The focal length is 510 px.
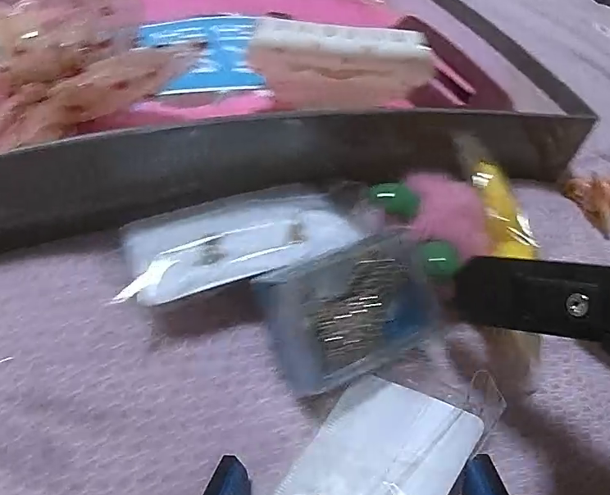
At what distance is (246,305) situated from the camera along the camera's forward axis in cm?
14.4

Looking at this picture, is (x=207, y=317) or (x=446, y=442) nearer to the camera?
(x=446, y=442)

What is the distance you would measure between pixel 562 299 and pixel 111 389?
111 millimetres

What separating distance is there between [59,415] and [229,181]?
0.086 m

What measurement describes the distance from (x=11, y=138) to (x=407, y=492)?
0.164m

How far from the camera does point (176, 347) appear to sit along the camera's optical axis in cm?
13.1

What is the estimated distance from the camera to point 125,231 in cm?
14.7

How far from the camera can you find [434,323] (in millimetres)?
139

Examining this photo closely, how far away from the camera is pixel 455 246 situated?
141mm

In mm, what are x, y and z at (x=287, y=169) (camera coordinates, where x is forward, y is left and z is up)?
(163, 6, 26)

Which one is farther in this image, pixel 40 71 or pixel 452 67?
pixel 452 67

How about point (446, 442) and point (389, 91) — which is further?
point (389, 91)

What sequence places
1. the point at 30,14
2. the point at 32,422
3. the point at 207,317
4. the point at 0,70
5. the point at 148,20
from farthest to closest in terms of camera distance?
the point at 148,20
the point at 30,14
the point at 0,70
the point at 207,317
the point at 32,422

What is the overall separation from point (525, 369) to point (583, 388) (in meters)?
0.025

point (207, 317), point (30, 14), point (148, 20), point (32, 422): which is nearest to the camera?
point (32, 422)

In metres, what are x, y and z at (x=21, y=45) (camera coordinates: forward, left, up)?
(0.169, 0.113, 0.086)

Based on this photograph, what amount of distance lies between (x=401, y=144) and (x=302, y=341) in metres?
0.087

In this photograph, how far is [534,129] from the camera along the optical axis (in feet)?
0.636

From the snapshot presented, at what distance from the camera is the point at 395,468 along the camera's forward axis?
0.107m

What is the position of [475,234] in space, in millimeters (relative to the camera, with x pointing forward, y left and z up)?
(144, -50, 5)

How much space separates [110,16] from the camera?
18.1 cm

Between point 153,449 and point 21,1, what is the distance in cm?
29.7

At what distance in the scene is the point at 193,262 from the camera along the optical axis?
0.442 feet
